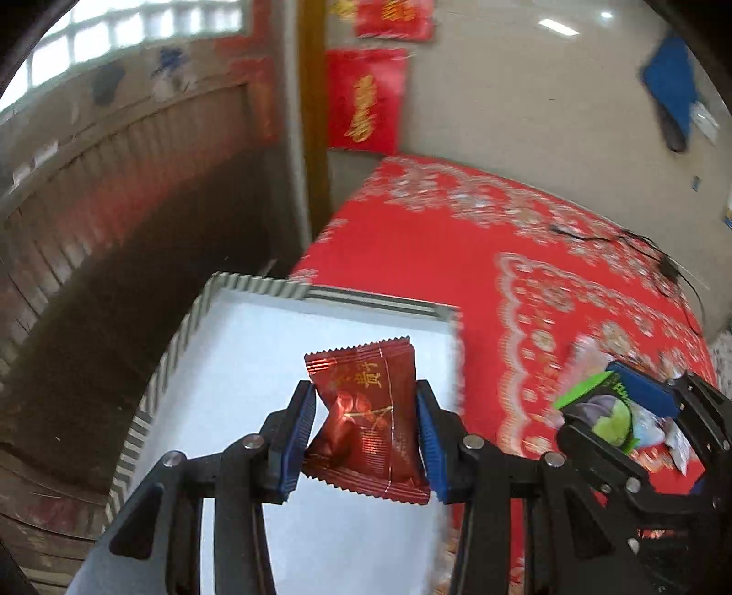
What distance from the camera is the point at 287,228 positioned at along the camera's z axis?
659 millimetres

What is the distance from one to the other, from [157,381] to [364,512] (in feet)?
0.59

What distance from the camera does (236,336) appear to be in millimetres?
238

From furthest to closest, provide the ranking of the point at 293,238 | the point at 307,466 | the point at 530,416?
the point at 293,238 → the point at 530,416 → the point at 307,466

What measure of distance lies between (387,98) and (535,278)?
0.47 metres

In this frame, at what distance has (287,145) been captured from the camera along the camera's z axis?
1.697 ft

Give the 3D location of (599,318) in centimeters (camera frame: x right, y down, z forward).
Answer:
(31.3, 0.4, 27.0)

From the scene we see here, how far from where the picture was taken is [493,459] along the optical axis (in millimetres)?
69

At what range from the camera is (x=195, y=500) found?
6.1cm

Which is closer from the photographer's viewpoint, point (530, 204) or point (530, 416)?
point (530, 416)

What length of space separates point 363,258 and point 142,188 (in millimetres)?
293

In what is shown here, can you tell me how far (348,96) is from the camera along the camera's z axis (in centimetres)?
48.2

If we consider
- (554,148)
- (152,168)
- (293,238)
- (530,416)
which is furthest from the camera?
(293,238)

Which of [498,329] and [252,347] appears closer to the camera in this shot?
[252,347]

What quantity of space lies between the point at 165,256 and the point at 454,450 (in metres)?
0.40

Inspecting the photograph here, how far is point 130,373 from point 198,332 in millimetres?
188

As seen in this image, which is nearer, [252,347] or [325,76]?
[252,347]

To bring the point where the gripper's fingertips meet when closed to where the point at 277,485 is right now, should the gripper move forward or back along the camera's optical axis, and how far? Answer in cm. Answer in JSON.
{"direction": "back", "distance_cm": 6.5}

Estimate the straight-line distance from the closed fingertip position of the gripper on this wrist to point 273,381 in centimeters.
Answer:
10.9

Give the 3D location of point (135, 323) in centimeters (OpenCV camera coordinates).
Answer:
(-29.7, 1.0, 28.2)

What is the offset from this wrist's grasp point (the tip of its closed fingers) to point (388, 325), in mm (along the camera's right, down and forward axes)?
(24, -26, 115)

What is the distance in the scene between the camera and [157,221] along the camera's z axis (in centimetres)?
28.1

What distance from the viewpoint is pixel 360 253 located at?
317mm

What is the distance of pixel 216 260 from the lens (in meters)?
0.43

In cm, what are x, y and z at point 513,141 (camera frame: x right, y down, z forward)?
(33.4, -38.1, 46.1)

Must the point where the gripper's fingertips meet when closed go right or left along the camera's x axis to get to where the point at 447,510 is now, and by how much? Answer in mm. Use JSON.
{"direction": "right", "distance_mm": 51}

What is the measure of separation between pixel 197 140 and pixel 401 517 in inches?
19.16
